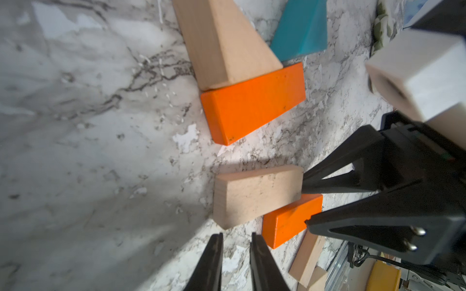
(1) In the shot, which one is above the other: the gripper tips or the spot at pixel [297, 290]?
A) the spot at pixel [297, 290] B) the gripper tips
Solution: B) the gripper tips
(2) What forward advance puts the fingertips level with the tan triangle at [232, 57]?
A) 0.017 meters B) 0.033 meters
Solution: A) 0.017 meters
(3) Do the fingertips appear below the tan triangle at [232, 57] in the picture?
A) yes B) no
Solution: A) yes
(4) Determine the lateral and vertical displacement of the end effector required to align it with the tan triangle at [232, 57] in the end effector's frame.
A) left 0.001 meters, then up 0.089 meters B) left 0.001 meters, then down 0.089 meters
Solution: A) left 0.001 meters, then up 0.089 meters
